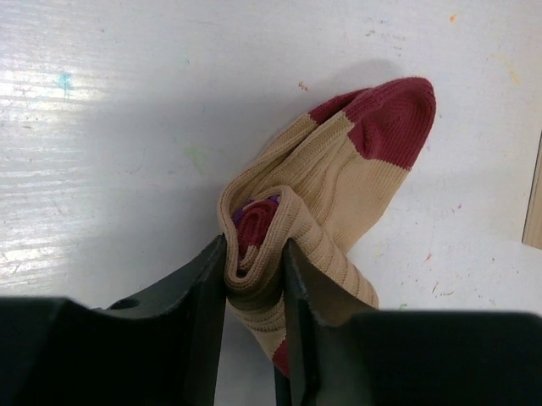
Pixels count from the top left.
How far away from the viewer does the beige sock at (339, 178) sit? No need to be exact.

About 0.17 m from the camera.

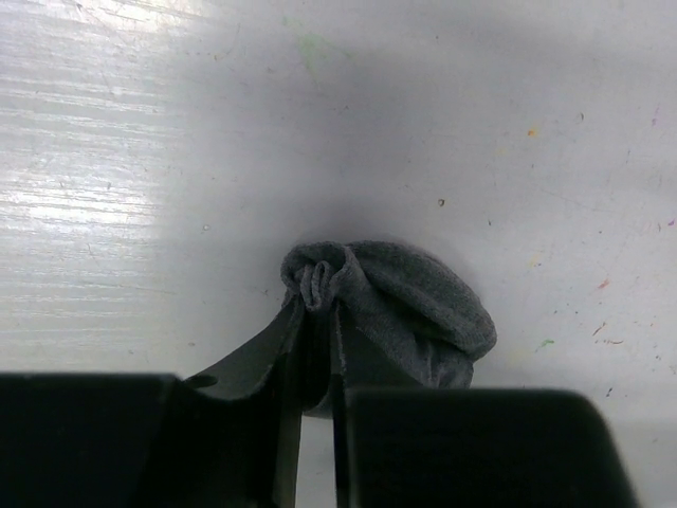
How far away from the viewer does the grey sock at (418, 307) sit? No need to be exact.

About 0.16 m from the camera.

